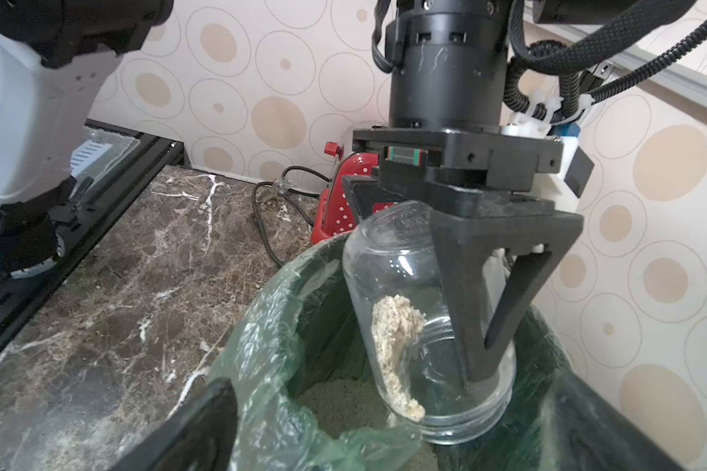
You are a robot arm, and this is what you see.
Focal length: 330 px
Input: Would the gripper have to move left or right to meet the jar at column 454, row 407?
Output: right
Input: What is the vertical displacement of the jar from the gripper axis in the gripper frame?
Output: down by 7.0 cm
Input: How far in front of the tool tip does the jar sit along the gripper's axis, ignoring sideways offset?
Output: 4.2 cm
